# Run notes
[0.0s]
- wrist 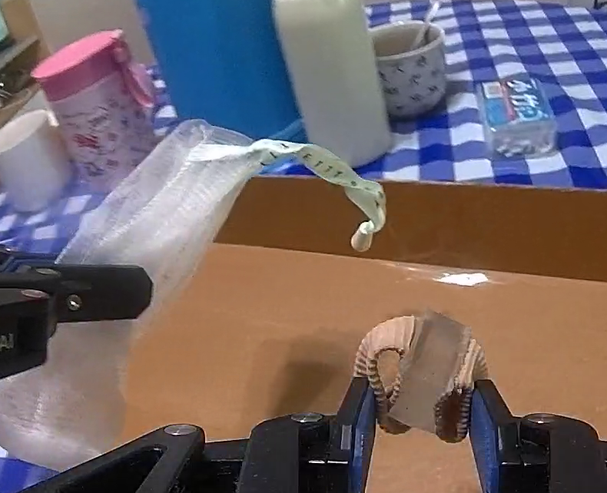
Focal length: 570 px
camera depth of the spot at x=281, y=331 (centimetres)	34.3
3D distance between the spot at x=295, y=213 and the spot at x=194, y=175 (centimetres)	15.4
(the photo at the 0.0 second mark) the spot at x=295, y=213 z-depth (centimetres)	37.1
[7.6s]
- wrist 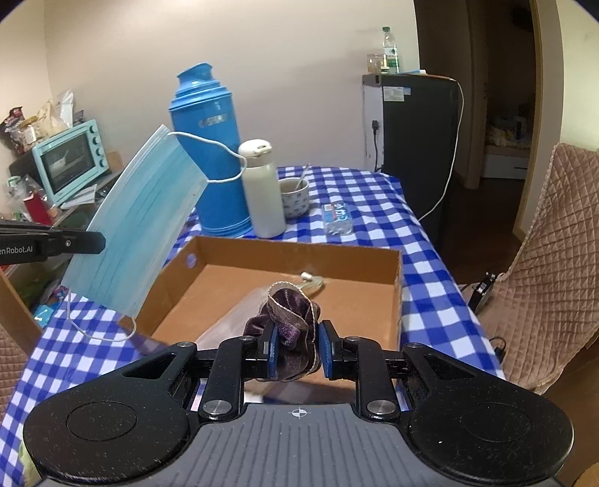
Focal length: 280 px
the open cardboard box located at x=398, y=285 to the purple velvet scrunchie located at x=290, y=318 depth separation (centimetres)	20.6
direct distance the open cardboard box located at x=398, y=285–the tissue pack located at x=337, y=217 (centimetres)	23.1
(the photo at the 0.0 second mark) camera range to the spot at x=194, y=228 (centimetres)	21.5
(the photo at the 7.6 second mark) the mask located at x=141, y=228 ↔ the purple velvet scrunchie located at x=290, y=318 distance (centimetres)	19.7
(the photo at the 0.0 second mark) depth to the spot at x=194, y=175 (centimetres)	22.1
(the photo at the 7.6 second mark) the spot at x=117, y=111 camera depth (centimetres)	102.6
